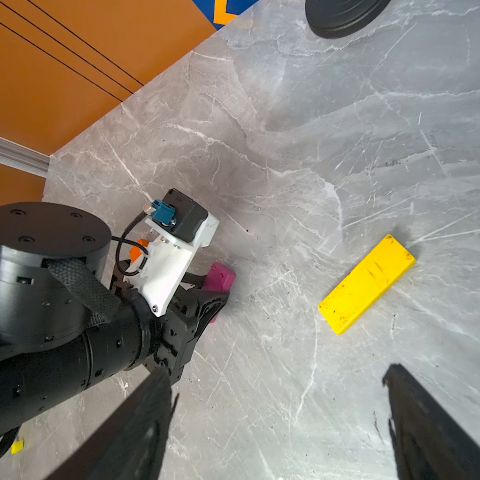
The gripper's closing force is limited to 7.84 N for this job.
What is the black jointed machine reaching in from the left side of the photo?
It is a robot arm with a gripper at its end.

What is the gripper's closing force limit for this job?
The closing force limit is 7.84 N.

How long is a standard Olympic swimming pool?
A standard Olympic swimming pool is 50 metres long.

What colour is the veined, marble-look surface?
The surface is grey with whitish veins.

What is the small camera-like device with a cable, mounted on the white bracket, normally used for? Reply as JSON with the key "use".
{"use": "capturing images or video"}

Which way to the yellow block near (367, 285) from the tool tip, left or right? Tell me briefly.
With the gripper as reference, the yellow block near (367, 285) sits to the right.

